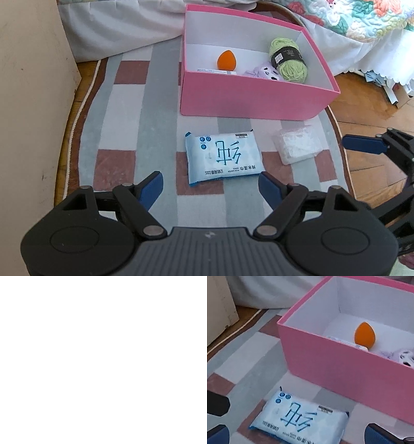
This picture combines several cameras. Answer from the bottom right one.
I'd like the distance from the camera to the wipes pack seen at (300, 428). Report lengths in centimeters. around 29.3 centimeters
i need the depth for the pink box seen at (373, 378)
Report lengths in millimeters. around 280 millimeters
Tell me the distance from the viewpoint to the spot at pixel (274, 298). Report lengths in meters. around 0.518 meters
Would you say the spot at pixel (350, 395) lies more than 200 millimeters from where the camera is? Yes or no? yes
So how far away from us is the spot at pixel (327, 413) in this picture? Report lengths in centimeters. around 30.8 centimeters
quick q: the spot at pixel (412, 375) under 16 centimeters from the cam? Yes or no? no
